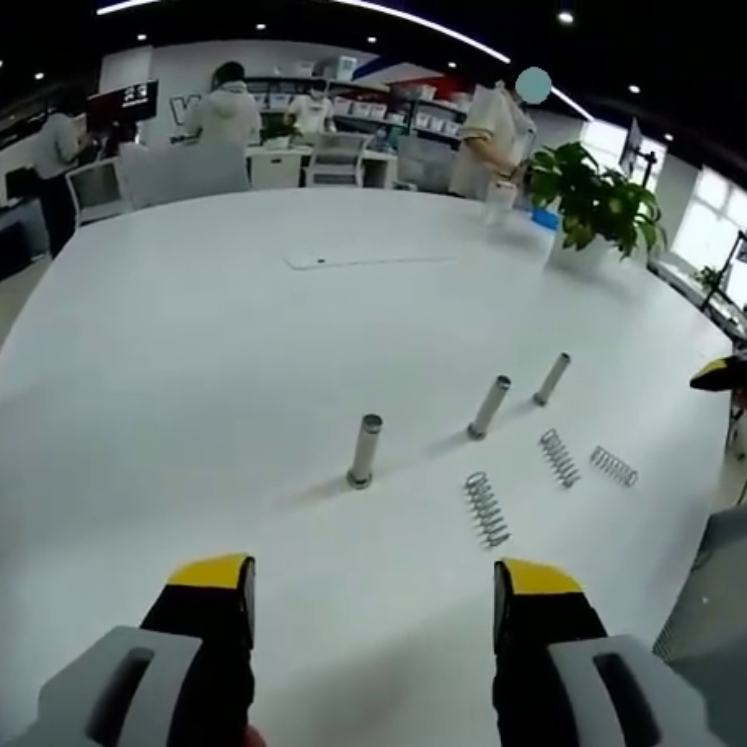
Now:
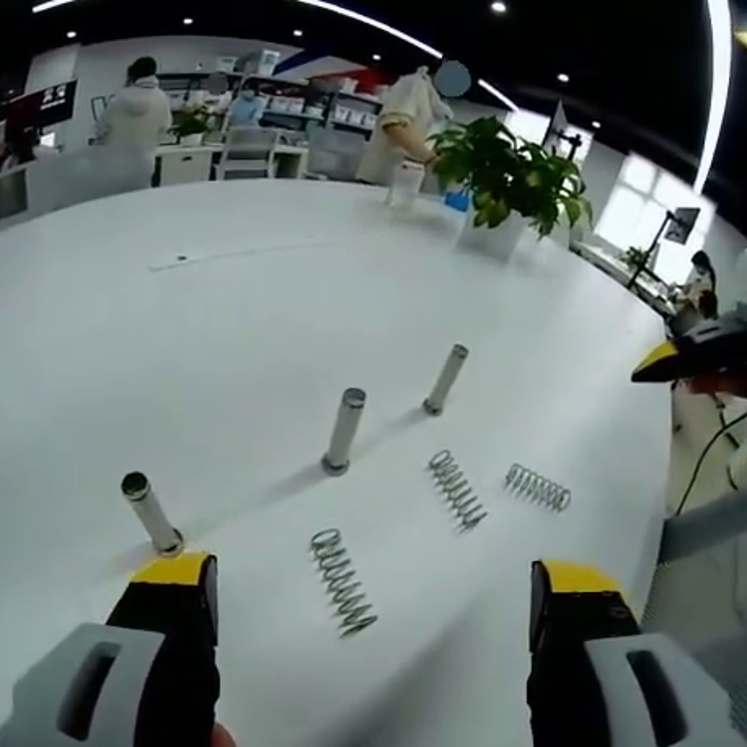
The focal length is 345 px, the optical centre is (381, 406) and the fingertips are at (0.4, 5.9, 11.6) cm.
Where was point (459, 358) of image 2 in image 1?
[563, 363]
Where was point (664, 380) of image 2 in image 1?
[719, 390]
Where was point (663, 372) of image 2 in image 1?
[715, 382]
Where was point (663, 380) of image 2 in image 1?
[718, 389]
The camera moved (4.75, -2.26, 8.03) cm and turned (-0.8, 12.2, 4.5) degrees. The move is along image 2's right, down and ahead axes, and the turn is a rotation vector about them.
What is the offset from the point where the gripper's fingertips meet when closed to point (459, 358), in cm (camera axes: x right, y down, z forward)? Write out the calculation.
Match in image 1: (563, 363)
Lens distortion: too large to triangulate
Depth by eye: about 22.9 cm
Right of the camera: about 5.3 cm
Down from the camera: about -3.3 cm
From the fingertips = (right, down, depth) - fingertips = (5.3, -3.3, 22.9) - (0.4, 5.9, 11.6) = (4.9, -9.2, 11.3) cm
Between the fingers? no
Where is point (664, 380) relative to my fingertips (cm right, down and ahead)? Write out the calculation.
Match in image 1: (719, 390)
Lens distortion: too large to triangulate
Depth by eye: about 21.0 cm
Right of the camera: about 23.0 cm
Down from the camera: about -2.1 cm
From the fingertips = (right, down, depth) - fingertips = (23.0, -2.1, 21.0) - (0.4, 5.9, 11.6) = (22.6, -8.0, 9.4) cm
Between the fingers? no
